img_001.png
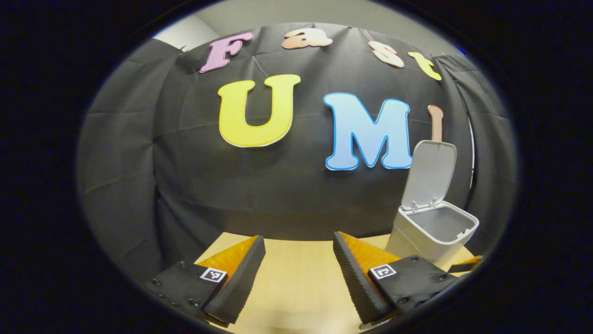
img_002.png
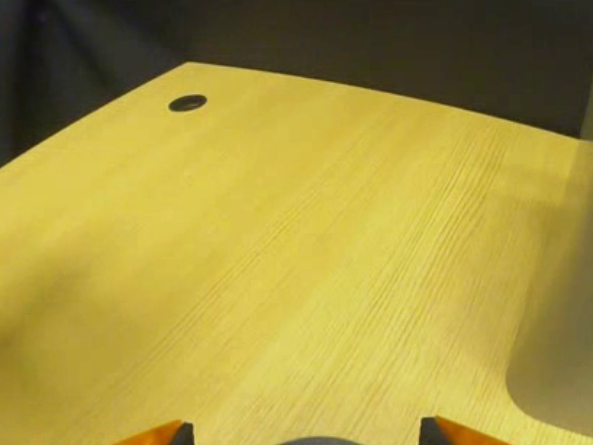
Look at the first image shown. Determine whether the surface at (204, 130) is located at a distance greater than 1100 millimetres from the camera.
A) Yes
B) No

B)

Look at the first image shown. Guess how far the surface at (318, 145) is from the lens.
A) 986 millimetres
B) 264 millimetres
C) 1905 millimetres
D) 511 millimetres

D)

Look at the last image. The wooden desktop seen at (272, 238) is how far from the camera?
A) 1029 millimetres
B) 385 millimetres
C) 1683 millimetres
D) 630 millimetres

B)

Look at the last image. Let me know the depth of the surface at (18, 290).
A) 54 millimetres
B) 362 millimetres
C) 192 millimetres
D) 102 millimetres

B)

